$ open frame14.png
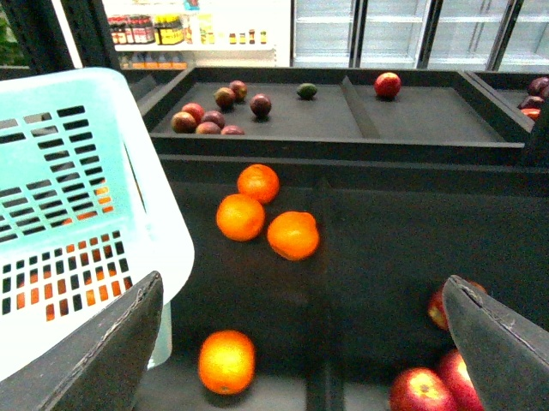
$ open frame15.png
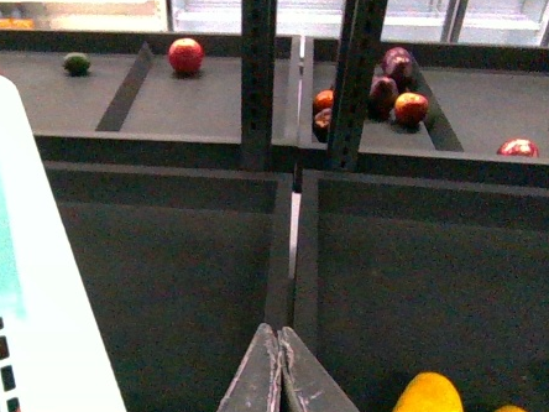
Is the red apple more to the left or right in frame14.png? Right.
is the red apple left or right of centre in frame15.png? Left.
